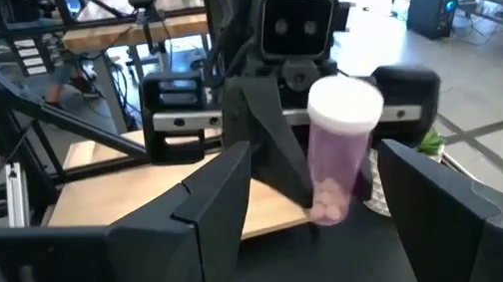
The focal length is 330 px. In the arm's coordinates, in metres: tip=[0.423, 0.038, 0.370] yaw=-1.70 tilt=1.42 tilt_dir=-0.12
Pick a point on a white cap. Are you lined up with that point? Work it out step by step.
White cap: pixel (345, 104)
Going straight down, the gripper lands at: (323, 158)
Error right in the picture ≈ 0.009 m
Error up in the picture ≈ 0.008 m
Picture right, in the arm's axes = (cos(yaw), sin(yaw)) = (cos(-1.70), sin(-1.70)) = (-0.129, -0.992)
Picture up, in the arm's axes = (-sin(yaw), cos(yaw)) = (0.992, -0.129)
Move = error right × picture right + error up × picture up = 0.009 × (-0.129, -0.992) + 0.008 × (0.992, -0.129) = (0.007, -0.010) m
Goal = tip + move = (0.423, 0.038) + (0.007, -0.010) = (0.430, 0.028) m
Length of the move = √(0.007² + (-0.010)²) = 0.012 m
Lined up (within 0.02 m)? 0.012 < 0.02, so yes
